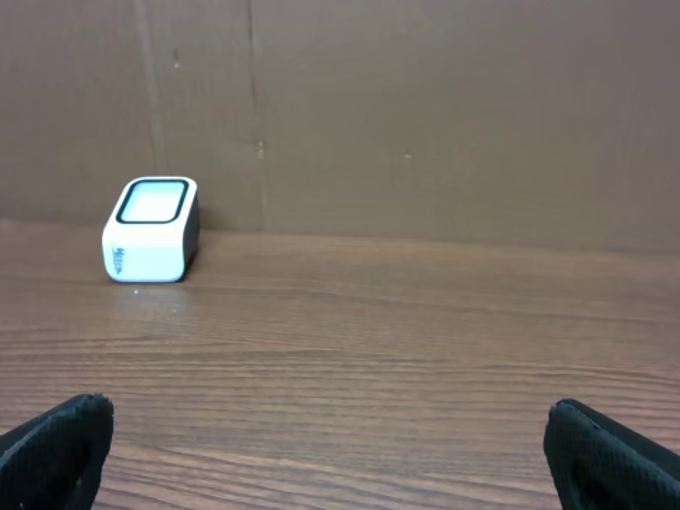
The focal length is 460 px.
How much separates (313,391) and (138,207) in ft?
1.02

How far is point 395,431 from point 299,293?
0.20 metres

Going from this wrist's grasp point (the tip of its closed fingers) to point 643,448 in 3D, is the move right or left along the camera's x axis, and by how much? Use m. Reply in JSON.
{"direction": "right", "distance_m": 0.049}

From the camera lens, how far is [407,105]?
55.2 centimetres

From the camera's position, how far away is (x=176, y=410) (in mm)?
340

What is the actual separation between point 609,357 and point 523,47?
0.34 meters

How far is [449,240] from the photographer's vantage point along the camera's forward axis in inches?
24.25

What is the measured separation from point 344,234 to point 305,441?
1.165 ft

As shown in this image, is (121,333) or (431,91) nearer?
(121,333)

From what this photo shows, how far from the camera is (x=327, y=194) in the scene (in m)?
0.61

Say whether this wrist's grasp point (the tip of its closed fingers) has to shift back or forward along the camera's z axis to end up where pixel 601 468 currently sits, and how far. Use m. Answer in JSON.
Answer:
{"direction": "back", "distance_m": 0.018}

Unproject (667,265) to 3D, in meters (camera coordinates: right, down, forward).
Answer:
(0.393, 0.013, 0.555)

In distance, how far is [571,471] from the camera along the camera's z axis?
8.6cm

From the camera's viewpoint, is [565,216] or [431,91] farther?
[565,216]

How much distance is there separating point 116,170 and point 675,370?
68.0cm

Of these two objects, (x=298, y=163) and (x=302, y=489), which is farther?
(x=298, y=163)

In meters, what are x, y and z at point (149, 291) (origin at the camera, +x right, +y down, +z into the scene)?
(-0.207, 0.039, 0.493)

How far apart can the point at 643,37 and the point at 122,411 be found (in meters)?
0.61

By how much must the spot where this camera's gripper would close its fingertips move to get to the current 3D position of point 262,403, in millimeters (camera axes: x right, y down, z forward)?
(-56, 78, 252)

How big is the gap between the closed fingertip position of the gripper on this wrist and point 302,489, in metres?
0.22

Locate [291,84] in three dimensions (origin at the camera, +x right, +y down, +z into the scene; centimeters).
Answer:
(-6.0, -20.9, 55.9)

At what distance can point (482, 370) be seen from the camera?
38.3 cm

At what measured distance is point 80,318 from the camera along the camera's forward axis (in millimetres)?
447

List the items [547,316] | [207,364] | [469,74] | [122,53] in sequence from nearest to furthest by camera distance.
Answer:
[207,364] → [547,316] → [469,74] → [122,53]

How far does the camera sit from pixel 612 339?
0.42m

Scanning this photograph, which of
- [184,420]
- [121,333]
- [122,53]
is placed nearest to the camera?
[184,420]

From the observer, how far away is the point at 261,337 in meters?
0.42
